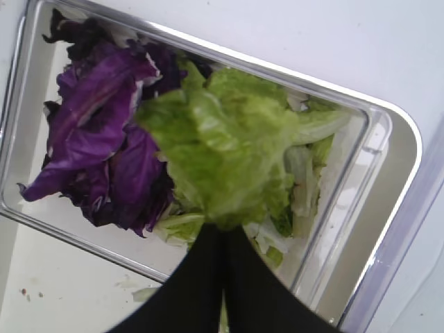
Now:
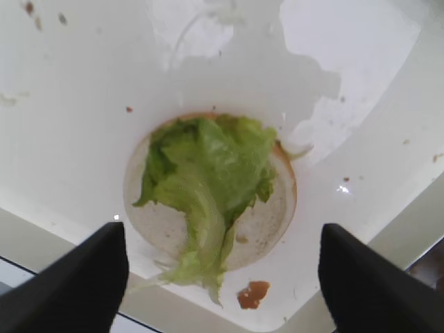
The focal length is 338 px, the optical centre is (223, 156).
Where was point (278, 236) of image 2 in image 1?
out of view
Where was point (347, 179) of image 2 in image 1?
out of view
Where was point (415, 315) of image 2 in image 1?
on the gripper
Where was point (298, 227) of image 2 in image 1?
out of view
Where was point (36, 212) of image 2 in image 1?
out of view
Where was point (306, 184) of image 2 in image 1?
out of view
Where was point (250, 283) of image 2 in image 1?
out of view
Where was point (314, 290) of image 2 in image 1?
out of view
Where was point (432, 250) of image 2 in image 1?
out of view
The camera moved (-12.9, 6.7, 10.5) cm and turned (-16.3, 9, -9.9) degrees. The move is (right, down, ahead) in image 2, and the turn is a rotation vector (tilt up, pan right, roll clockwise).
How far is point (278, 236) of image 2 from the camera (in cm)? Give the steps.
In image 1: out of view, so can't triangulate
Depth ~ 19.0 cm
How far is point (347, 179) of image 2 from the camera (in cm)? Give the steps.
In image 1: out of view, so can't triangulate
Depth ~ 18.7 cm
